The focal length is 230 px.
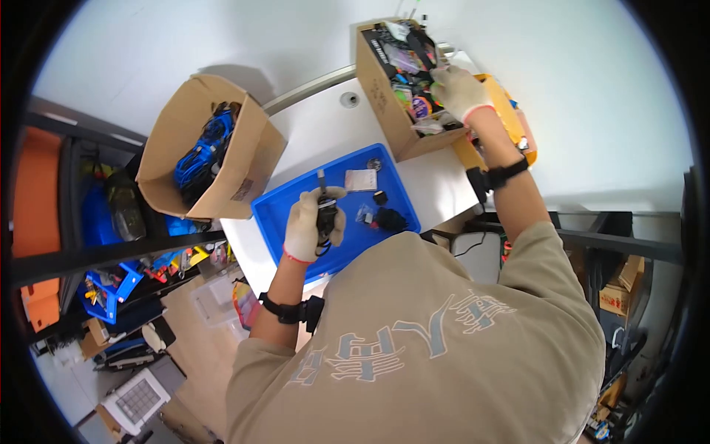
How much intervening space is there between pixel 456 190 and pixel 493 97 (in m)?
0.35

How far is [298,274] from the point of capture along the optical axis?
37.1cm

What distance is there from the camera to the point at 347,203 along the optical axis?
0.69 m

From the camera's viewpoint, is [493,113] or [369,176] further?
[369,176]

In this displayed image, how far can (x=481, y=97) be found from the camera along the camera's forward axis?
308mm

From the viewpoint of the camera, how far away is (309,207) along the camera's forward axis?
0.32 metres

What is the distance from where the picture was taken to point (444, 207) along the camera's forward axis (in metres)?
0.70

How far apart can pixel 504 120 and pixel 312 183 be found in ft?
1.98

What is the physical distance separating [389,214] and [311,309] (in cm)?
38.0

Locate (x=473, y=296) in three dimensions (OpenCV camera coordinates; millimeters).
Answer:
(148, 88, 239)

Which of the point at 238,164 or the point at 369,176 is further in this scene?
the point at 369,176

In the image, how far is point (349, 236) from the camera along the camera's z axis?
68.9 centimetres

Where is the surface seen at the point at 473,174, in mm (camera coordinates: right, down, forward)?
(228, -94, 378)

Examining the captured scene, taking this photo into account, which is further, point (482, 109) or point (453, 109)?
point (453, 109)

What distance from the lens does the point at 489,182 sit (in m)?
0.35

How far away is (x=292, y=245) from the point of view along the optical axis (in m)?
0.35

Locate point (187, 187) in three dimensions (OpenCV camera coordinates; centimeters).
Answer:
(-43.8, -9.8, 48.0)

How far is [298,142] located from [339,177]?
7.59 inches

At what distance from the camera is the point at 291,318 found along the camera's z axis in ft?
1.25

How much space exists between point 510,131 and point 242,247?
0.91 m

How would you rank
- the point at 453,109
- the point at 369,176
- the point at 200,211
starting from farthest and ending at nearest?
the point at 369,176
the point at 200,211
the point at 453,109

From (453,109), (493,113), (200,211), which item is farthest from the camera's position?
(200,211)

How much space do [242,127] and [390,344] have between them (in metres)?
0.45
